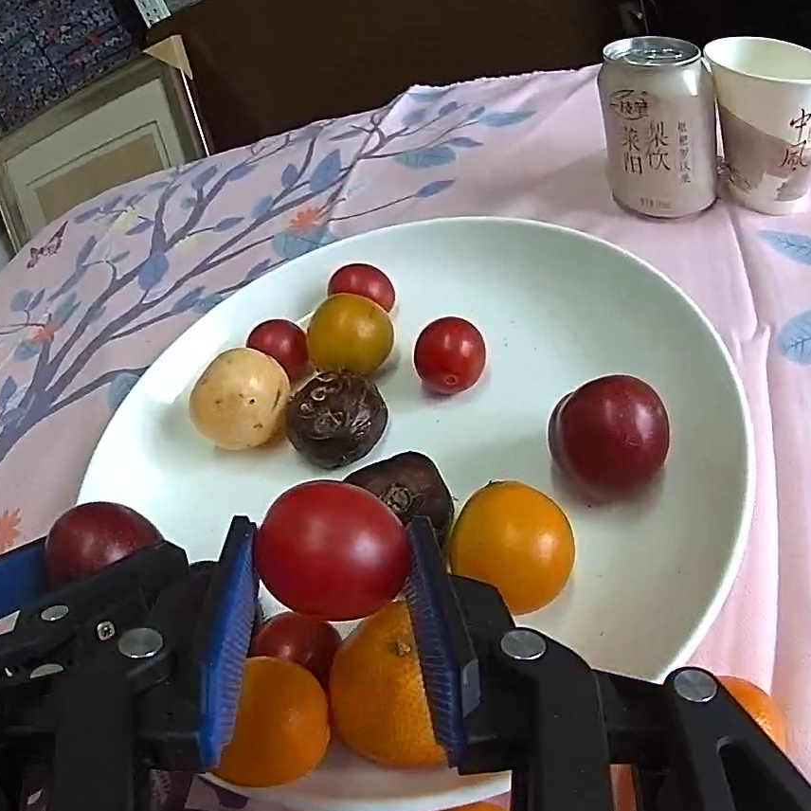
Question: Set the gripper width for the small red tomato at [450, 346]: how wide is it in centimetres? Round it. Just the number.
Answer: 3

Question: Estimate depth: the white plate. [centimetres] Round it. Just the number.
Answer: 24

